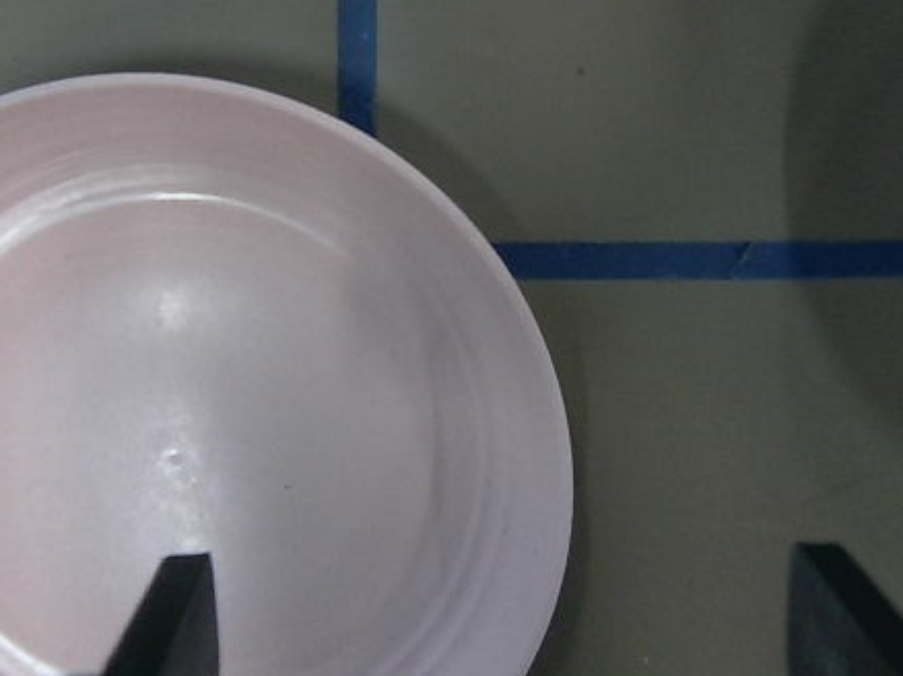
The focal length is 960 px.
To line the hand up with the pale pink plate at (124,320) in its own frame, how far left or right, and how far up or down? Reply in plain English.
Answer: The alignment correction needed for the pale pink plate at (124,320) in the gripper's own frame is 89mm to the left and 24mm up.
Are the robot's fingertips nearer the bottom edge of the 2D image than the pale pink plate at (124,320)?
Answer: Yes.
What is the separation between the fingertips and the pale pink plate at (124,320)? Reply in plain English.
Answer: The pale pink plate at (124,320) sits 128mm from the gripper's fingertips.
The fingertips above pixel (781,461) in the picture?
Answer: No.
